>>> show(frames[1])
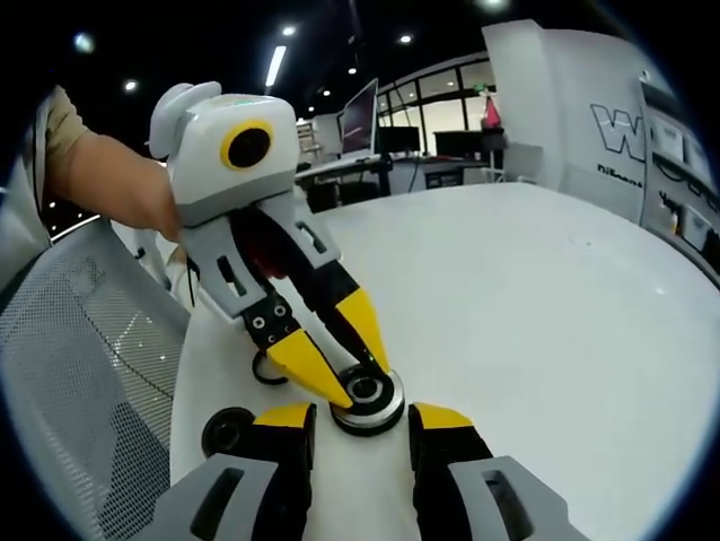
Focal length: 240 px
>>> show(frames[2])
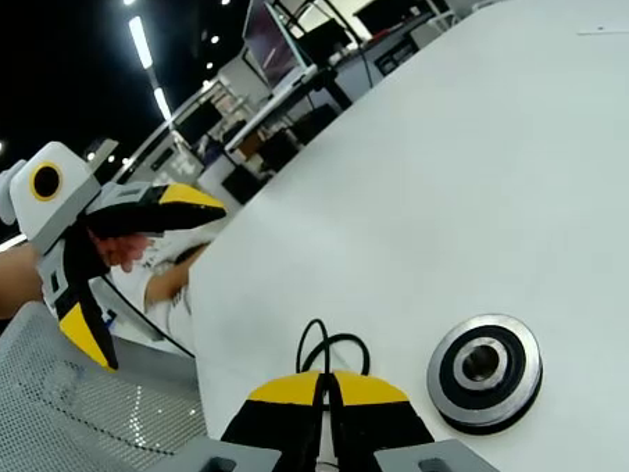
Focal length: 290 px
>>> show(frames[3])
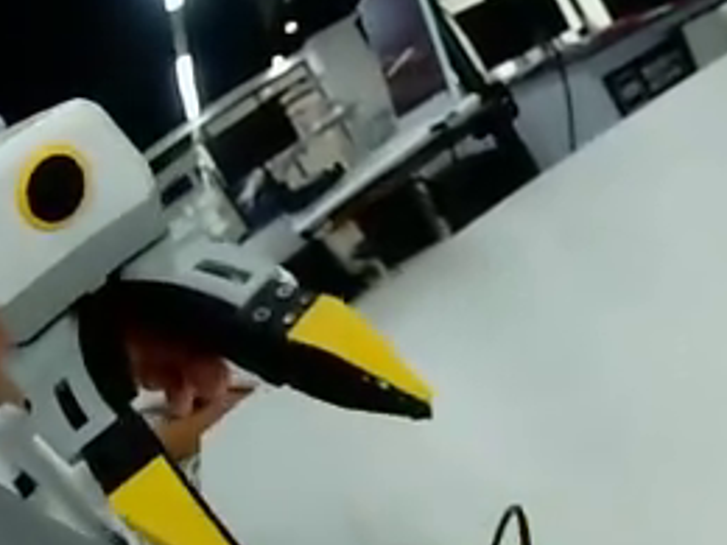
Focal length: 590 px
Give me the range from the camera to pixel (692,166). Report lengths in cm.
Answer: 40.6 centimeters
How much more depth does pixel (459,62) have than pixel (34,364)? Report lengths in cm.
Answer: 46.3 centimeters
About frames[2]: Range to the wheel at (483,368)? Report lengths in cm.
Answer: 8.0 centimeters
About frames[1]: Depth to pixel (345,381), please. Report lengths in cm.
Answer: 12.2 centimeters
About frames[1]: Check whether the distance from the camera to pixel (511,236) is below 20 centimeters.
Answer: Nope
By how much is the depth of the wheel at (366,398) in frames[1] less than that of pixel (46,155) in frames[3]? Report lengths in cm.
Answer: 6.7 centimeters
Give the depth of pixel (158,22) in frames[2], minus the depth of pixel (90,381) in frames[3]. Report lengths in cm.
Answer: 197.0 centimeters
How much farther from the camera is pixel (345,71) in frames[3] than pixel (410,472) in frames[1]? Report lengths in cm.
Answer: 428.6 centimeters
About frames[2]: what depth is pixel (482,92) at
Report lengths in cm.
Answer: 24.9 centimeters
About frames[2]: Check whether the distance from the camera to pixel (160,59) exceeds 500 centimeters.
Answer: Nope
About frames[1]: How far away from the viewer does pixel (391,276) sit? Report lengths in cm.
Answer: 25.6 centimeters
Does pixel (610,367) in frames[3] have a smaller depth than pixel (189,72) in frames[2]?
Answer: Yep
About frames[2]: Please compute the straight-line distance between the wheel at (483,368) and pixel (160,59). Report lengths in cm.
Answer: 403.7 centimeters
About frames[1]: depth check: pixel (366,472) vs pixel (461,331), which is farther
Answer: Pixel (461,331)
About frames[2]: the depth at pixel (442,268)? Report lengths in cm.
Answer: 14.7 centimeters
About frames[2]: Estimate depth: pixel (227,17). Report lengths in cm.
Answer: 295.9 centimeters
